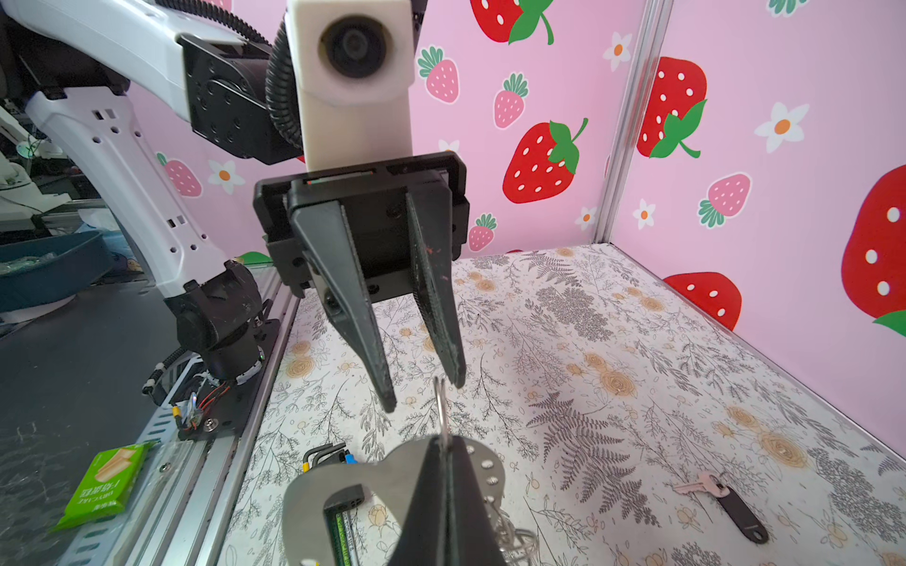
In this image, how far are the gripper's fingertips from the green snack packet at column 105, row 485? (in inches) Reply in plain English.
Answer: The green snack packet at column 105, row 485 is 17.2 inches away.
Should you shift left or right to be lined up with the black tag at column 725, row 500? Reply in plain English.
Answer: It's right for the black tag at column 725, row 500.
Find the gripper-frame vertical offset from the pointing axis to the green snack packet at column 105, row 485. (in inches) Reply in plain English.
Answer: For the arm to point straight at the green snack packet at column 105, row 485, its up/down shift in the gripper's frame is 9.2 inches down.
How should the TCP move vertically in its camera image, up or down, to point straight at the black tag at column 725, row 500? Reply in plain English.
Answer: Go down to aim at the black tag at column 725, row 500.
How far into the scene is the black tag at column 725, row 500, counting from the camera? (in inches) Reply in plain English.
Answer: It's roughly 12.5 inches from the lens.
